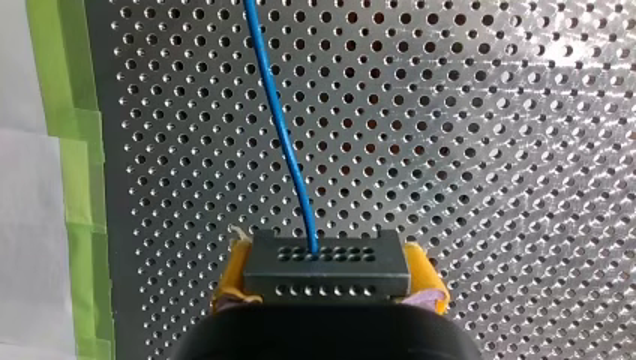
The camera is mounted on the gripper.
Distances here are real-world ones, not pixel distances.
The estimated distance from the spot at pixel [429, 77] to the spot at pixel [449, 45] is 27 mm.
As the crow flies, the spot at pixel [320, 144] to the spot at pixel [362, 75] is 67 mm.
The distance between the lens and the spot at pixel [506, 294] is 402 mm.
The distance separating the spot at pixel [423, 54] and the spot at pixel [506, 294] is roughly 221 mm.
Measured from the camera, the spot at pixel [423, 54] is 348 mm away.
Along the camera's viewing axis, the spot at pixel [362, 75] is 358 mm out.
